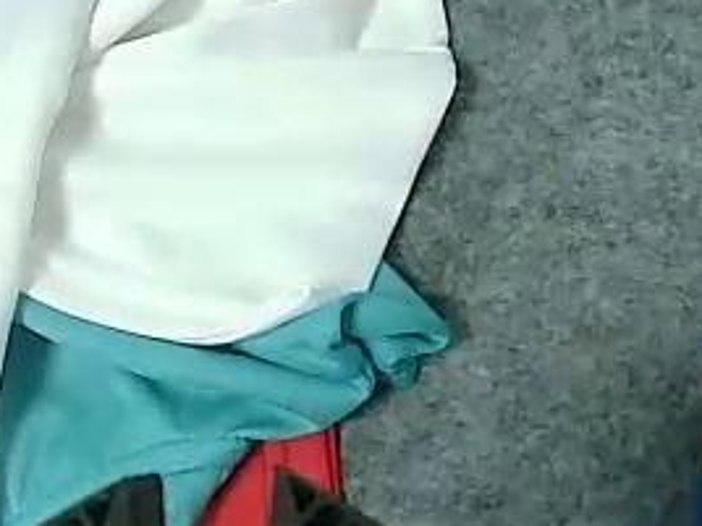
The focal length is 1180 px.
Prompt: Pixel (692,58) — depth? (Unit: centimetres) Return JSON.
Response: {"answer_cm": 33.0}

Prompt: Is pixel (58,391) less than 41 centimeters out from the lens? Return JSON.
Response: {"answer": true}

Prompt: Let me know the depth of pixel (383,210). (Unit: centimetres) Return JSON.
Response: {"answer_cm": 30.9}

Prompt: Could you estimate how far pixel (661,79) is from the camera? (Unit: centimetres) Return JSON.
Response: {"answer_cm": 32.9}

Prompt: Pixel (64,179) — depth? (Unit: centimetres) Return JSON.
Response: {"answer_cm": 29.4}

